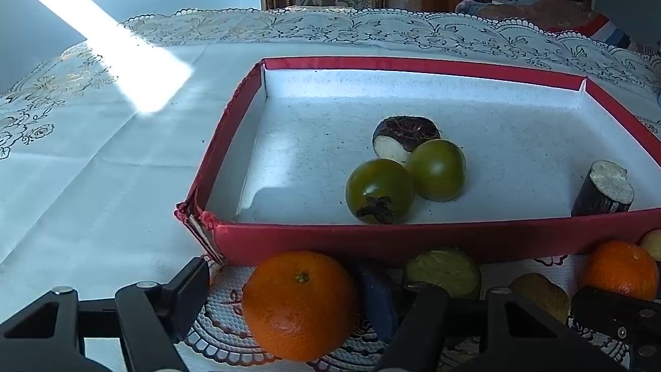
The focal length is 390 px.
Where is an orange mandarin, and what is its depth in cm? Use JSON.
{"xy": [300, 305], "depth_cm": 12.4}
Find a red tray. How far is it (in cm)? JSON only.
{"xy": [441, 237], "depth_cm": 14.8}
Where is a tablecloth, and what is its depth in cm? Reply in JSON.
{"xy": [91, 160], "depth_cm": 25.6}
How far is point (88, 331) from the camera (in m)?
0.088
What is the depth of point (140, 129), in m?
0.291
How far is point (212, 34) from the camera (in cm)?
52.0
